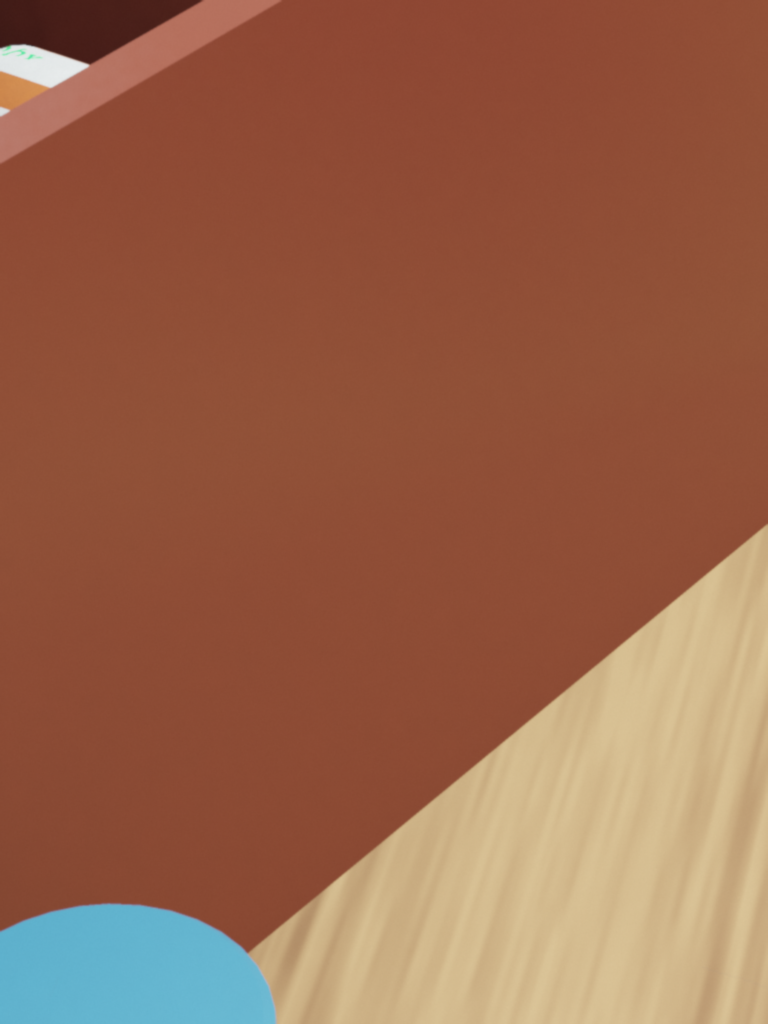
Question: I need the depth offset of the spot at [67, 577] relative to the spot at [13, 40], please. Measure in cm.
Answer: -33.6 cm

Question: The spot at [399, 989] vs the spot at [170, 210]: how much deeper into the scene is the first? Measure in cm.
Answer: 10.2 cm

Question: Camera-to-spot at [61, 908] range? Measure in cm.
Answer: 64.6 cm

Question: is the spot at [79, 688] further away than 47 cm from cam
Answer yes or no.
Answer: yes

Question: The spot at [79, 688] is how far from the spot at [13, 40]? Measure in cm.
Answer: 36.9 cm

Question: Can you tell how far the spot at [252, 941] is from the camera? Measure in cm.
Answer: 70.5 cm

